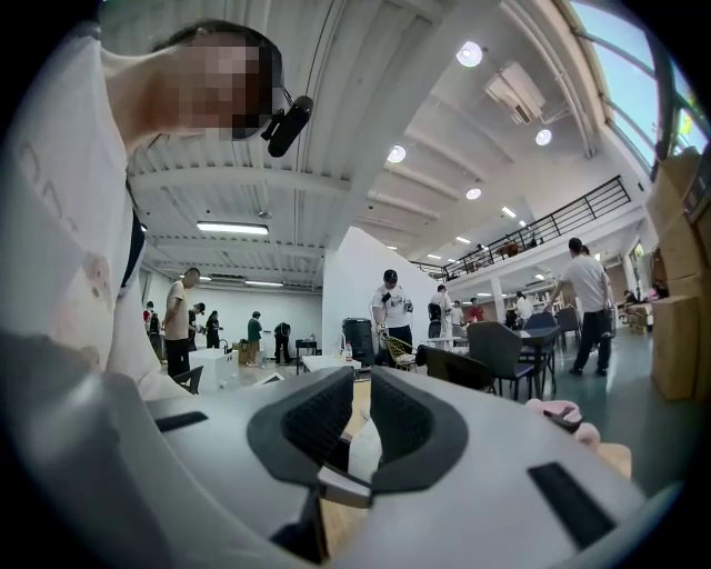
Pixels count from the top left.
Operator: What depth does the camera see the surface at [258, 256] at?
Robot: The surface at [258, 256] sits about 3.77 m away.
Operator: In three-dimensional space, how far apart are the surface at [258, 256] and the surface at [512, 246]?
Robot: It comes to 8.02 m.
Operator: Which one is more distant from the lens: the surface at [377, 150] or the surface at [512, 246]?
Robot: The surface at [512, 246], by depth.
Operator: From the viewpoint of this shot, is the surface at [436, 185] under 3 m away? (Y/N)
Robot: N
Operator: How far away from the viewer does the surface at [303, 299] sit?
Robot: It's roughly 5.41 m from the lens.
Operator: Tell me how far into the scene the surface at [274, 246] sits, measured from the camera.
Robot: Around 3.31 m.
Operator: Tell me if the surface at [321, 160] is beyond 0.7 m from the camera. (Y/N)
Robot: Y
